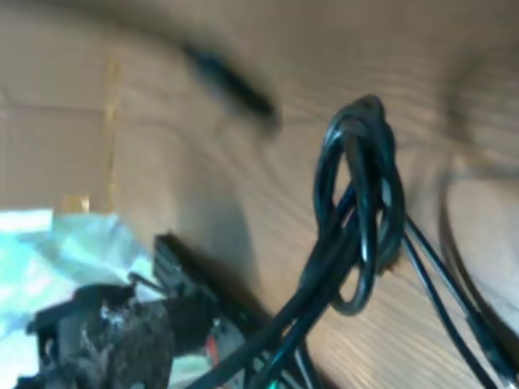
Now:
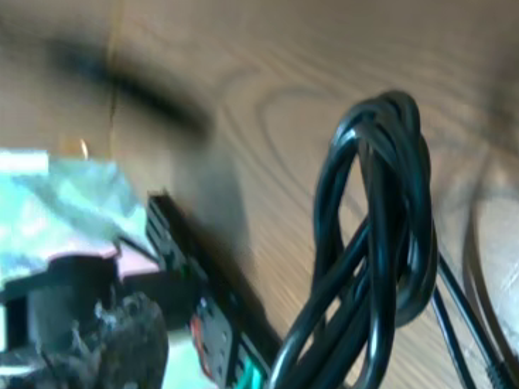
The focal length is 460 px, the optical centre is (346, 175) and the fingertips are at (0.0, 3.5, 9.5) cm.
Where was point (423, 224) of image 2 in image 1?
[393, 175]
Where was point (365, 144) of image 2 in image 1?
[347, 133]
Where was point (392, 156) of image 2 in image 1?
[366, 133]
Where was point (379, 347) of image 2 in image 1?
[371, 265]
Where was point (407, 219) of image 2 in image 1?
[381, 173]
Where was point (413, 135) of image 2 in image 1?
[380, 118]
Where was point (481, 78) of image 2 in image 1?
[436, 87]
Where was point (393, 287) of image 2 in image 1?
[375, 220]
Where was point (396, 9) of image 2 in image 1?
[365, 42]
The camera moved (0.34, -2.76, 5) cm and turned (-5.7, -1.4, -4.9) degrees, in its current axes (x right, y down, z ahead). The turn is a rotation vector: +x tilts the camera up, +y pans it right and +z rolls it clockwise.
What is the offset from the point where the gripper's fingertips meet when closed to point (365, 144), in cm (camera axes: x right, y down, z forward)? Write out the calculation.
Match in image 1: (347, 133)
Lens distortion: small
Without the rotation = (347, 133) rotated by (5.7, 1.4, 4.9) degrees = (364, 87)
Disparity in y = 87 − 144 = -57 px
Pixels from centre = 87 − 175 = -88 px
Depth = (focal length × move down − pixels from centre × move ahead) ÷ disparity = (460 × (-2.76) − (-88) × 5) ÷ (-57) = (-1269.6 − (-440)) ÷ (-57) = -829.6 ÷ (-57) = 14.6 cm
Right of the camera = (x − centre x) × depth ÷ focal length = (365 − 346) × 14.6 ÷ 460 = 0.6 cm
Down from the camera = (y − centre y) × depth ÷ focal length = (144 − 175) × 14.6 ÷ 460 = -1.0 cm
From the fingertips = (right, down, depth) − fingertips = (0.6, -1.0, 14.6) − (0.0, 3.5, 9.5) = (0.6, -4.5, 5.1) cm
Would closing now pinch that exact spot? no
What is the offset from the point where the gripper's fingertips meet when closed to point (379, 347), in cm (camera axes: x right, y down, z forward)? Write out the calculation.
Match in image 1: (371, 265)
Lens distortion: small
Without the rotation = (371, 265) rotated by (5.7, 1.4, 4.9) degrees = (376, 221)
Disparity in y = 221 − 347 = -126 px
Pixels from centre = 221 − 175 = 46 px
Depth = (focal length × move down − pixels from centre × move ahead) ÷ disparity = (460 × (-2.76) − 46 × 5) ÷ (-126) = (-1269.6 − 230) ÷ (-126) = -1499.6 ÷ (-126) = 11.9 cm
Right of the camera = (x − centre x) × depth ÷ focal length = (379 − 346) × 11.9 ÷ 460 = 0.9 cm
Down from the camera = (y − centre y) × depth ÷ focal length = (347 − 175) × 11.9 ÷ 460 = 4.4 cm
From the fingertips = (right, down, depth) − fingertips = (0.9, 4.4, 11.9) − (0.0, 3.5, 9.5) = (0.9, 0.9, 2.4) cm
Would closing now pinch that exact spot? no
